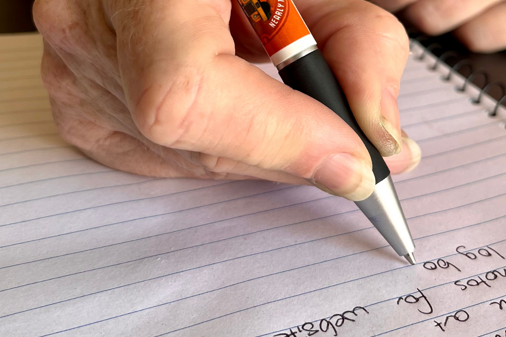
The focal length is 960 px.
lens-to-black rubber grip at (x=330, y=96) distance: 8.0 in.
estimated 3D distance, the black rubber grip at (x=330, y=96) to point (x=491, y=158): 2.2 in.
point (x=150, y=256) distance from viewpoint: 7.9 in.
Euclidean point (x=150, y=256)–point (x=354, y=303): 1.7 in.
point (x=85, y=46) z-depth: 8.2 in.
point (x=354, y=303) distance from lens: 7.6 in.
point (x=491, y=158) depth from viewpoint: 9.3 in.
